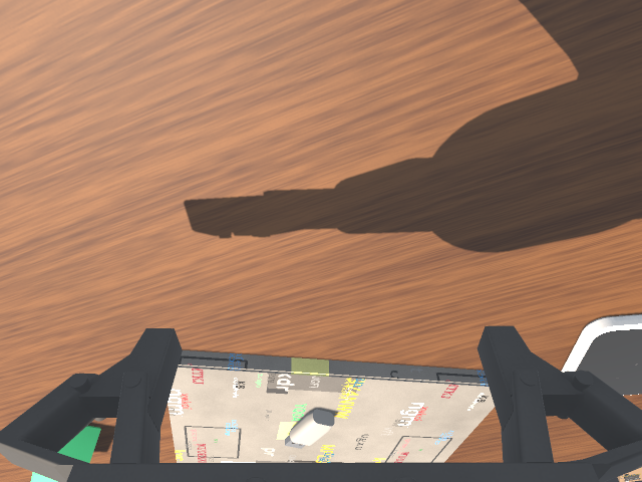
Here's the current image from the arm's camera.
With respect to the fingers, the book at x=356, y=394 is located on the right.
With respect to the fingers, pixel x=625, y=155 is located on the right.
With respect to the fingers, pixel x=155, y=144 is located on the left.
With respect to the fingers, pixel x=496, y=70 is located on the right.
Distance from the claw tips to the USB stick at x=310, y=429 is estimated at 5.7 inches.
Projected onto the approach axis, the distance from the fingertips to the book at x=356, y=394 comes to 1.9 inches.
